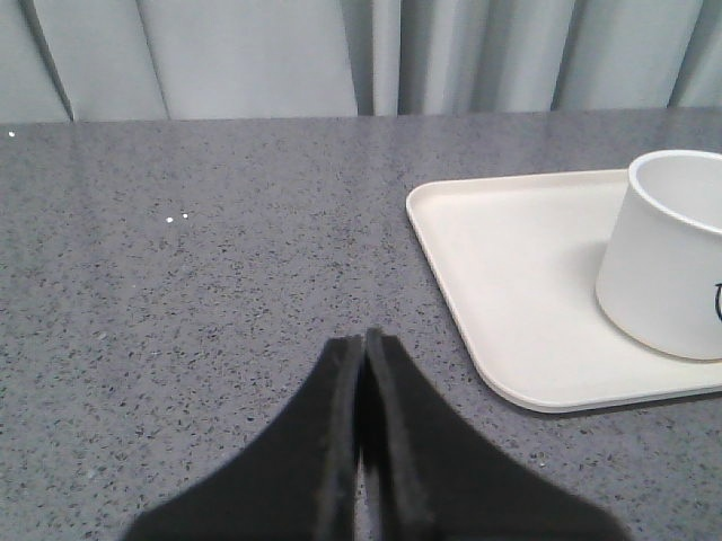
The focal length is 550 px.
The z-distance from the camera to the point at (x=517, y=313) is 33.6cm.
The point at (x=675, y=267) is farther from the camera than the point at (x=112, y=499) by 4.1cm.
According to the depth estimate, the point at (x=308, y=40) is 51.7cm from the camera.
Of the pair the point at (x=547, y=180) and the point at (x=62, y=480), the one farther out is the point at (x=547, y=180).
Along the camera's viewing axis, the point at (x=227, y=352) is 30.5cm out.
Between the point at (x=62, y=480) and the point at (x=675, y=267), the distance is 30.2cm.
